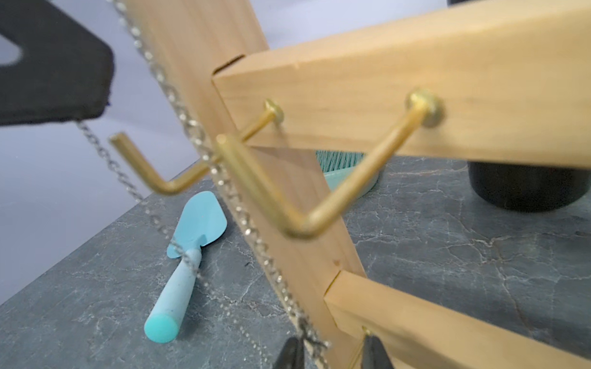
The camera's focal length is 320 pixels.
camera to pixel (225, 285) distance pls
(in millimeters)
Roughly 313 millimeters.
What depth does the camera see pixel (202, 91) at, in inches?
Estimated at 3.4 inches.
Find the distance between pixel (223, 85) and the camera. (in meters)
0.087 meters.
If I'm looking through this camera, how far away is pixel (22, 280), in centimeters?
It's roughly 52.6 centimeters from the lens.
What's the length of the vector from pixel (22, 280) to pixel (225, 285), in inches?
roughly 15.7 inches
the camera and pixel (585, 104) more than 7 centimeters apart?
no
